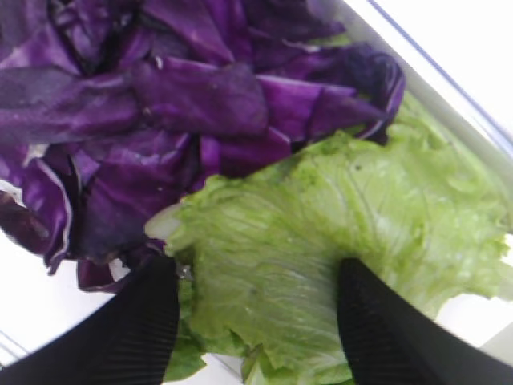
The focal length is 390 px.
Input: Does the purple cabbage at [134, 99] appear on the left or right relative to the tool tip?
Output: Left
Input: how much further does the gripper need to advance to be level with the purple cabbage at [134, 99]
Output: Approximately 0.7 centimeters
